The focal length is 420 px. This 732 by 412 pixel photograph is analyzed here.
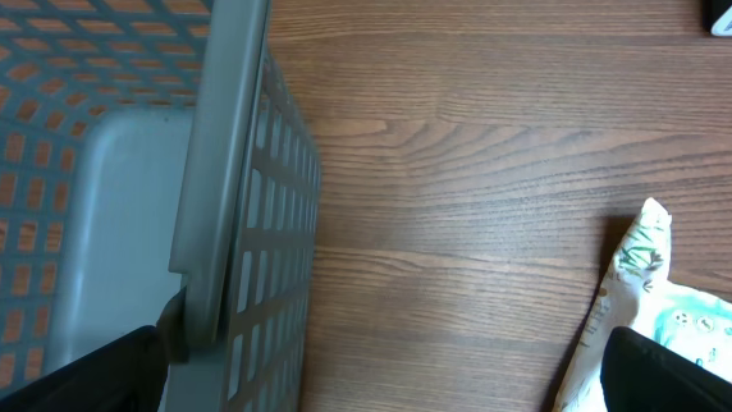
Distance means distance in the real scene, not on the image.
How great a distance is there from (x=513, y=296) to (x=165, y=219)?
0.322 m

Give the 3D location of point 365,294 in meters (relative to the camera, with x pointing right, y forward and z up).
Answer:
(0.000, 0.378, -0.081)

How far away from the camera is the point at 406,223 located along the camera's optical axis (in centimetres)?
38.0

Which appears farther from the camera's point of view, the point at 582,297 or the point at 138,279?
the point at 138,279

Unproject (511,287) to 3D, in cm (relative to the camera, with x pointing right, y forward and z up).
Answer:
(12.8, 36.3, -7.2)

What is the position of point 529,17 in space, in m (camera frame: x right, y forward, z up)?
(0.154, 0.384, 0.178)

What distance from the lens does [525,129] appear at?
1.230ft

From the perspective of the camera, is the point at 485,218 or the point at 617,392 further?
the point at 485,218

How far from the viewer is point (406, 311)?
372mm

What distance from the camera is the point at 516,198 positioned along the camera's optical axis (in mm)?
370

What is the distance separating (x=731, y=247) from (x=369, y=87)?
34.7 cm

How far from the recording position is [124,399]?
0.081m

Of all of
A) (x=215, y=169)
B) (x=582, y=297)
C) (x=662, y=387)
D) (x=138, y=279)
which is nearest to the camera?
(x=662, y=387)

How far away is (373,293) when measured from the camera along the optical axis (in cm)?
37.8

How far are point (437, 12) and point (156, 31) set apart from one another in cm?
25.3

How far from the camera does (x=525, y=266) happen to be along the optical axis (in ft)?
1.192

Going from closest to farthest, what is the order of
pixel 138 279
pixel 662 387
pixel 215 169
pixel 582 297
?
pixel 662 387 → pixel 215 169 → pixel 582 297 → pixel 138 279

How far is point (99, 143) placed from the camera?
1.299ft

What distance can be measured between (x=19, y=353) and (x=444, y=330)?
1.138 ft

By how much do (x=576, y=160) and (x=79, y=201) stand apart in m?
0.455

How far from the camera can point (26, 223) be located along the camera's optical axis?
33.5 cm

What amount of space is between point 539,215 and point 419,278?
4.76 inches

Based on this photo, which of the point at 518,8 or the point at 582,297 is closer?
the point at 582,297
